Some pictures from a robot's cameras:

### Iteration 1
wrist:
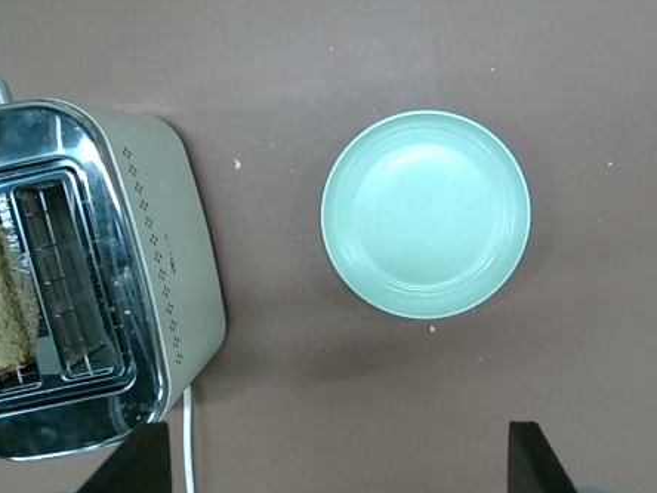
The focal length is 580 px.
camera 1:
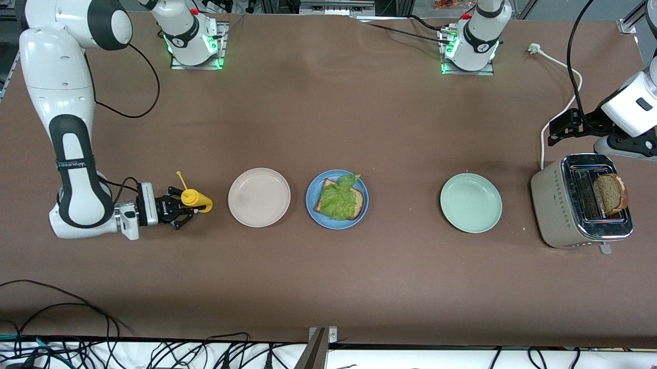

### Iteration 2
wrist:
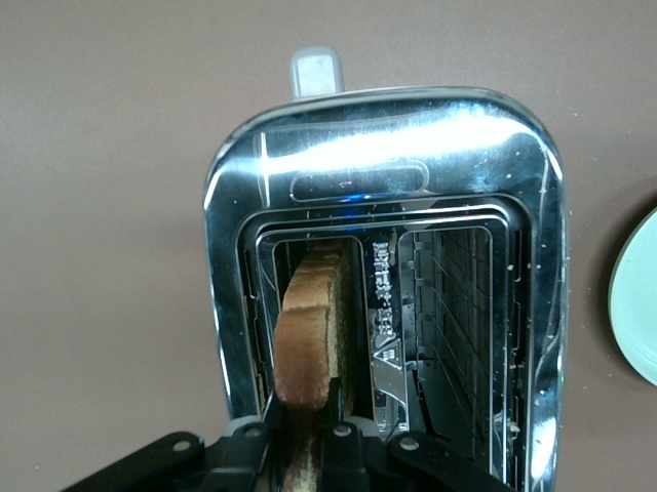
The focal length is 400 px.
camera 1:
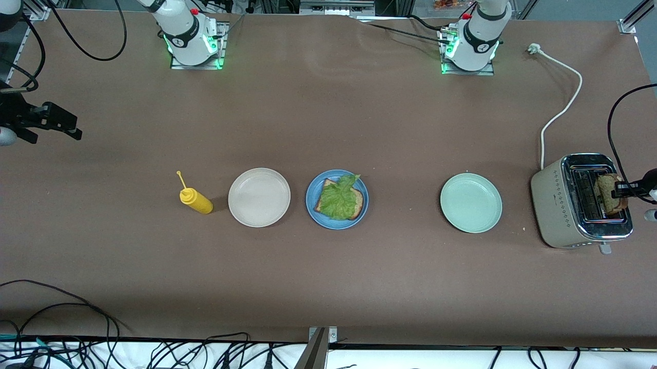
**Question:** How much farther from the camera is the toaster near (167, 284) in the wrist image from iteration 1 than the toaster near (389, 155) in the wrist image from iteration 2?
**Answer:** 11.5in.

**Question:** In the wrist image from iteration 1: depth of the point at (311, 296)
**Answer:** 22.9in.

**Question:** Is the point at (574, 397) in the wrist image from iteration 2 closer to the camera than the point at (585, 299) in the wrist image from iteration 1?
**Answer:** Yes.

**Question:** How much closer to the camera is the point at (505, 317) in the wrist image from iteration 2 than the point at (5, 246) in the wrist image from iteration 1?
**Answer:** 9.5in.

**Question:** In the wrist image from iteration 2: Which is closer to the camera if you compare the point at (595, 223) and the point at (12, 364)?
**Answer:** The point at (595, 223).

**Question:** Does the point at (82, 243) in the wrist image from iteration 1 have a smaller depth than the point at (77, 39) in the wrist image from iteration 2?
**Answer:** No.

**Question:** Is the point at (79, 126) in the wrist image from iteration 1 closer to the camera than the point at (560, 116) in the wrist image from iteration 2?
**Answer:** No.

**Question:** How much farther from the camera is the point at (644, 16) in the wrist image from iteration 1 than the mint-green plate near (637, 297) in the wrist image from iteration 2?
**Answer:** 7.0in.

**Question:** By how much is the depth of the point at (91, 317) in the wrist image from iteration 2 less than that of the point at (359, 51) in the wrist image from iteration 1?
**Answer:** 6.4in.

